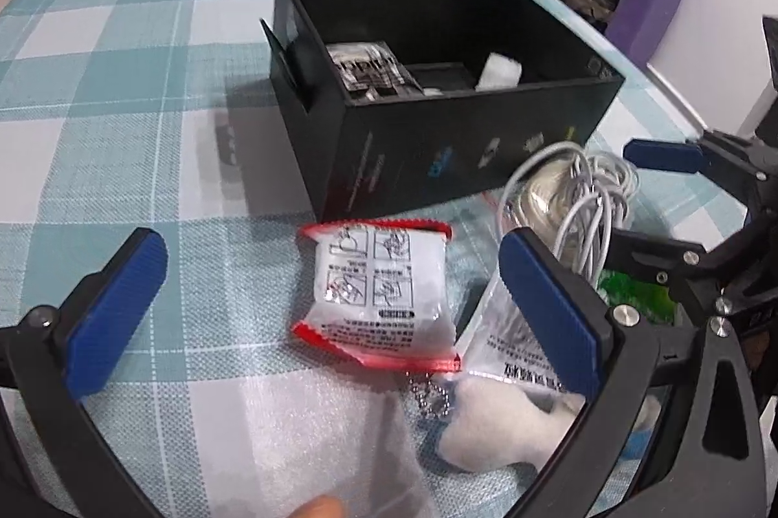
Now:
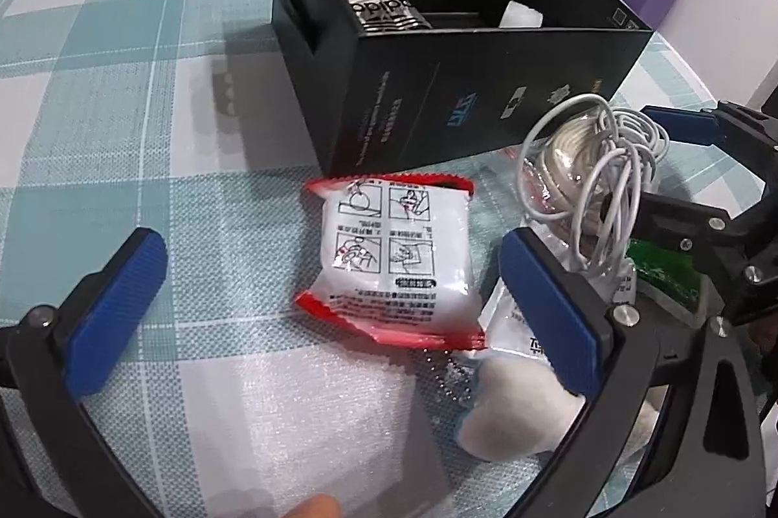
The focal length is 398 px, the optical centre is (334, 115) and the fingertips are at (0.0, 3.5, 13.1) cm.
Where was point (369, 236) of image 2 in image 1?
[356, 273]
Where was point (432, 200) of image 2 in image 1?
[412, 243]
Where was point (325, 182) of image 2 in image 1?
[318, 226]
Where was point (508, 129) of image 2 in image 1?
[486, 176]
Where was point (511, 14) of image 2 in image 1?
[491, 67]
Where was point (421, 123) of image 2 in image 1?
[403, 174]
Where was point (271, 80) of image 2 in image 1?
[269, 133]
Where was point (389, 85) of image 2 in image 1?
[374, 143]
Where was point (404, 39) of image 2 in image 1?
[386, 105]
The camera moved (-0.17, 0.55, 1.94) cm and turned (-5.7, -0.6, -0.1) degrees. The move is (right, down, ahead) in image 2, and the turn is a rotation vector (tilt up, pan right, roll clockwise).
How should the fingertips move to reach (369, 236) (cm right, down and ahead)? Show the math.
Same point in image 1: (356, 273)
Lens distortion: small
Corrected for the turn = (356, 273) rotated by (5.7, 0.6, 0.1) degrees = (359, 229)
Disparity in x = 359 - 369 = -10 px
Pixels from centre = 359 - 334 = 25 px
Depth = (focal length * move right - pixels from centre * move ahead) / disparity = (398 * (-0.17) - 25 * 1.94) / (-10) = (-67.66 - 48.5) / (-10) = -116.16 / (-10) = 11.6 cm
Right of the camera ≈ 1.1 cm
Down from the camera ≈ 3.7 cm
Offset = (right, down, depth) - fingertips = (1.1, 3.7, 11.6) - (0.0, 3.5, 13.1) = (1.1, 0.2, -1.5) cm
If I closed now, would that point be between the fingertips? yes
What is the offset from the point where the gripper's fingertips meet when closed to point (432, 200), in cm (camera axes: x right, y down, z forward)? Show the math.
Same point in image 1: (412, 243)
Lens distortion: small
Corrected for the turn = (412, 243) rotated by (5.7, 0.6, 0.1) degrees = (414, 201)
Disparity in x = 414 - 432 = -18 px
Pixels from centre = 414 - 334 = 80 px
Depth = (focal length * move right - pixels from centre * move ahead) / disparity = (398 * (-0.17) - 80 * 1.94) / (-18) = (-67.66 - 155.2) / (-18) = -222.86 / (-18) = 12.4 cm
Right of the camera ≈ 3.2 cm
Down from the camera ≈ 2.8 cm
Offset = (right, down, depth) - fingertips = (3.2, 2.8, 12.4) - (0.0, 3.5, 13.1) = (3.2, -0.7, -0.7) cm
If I closed now, would that point be between the fingertips? maybe
